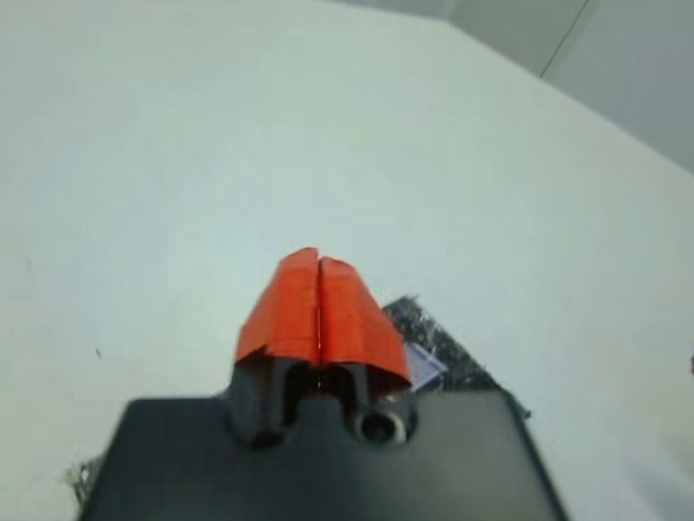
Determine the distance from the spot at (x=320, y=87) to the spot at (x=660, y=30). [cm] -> 242.8 cm
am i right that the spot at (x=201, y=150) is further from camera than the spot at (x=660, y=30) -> no
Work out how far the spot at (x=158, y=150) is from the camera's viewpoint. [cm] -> The camera is 21.3 cm from the spot at (x=158, y=150).
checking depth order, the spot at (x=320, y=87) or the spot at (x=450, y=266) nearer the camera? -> the spot at (x=450, y=266)
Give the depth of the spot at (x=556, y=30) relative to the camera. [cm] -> I'd estimate 252.9 cm.
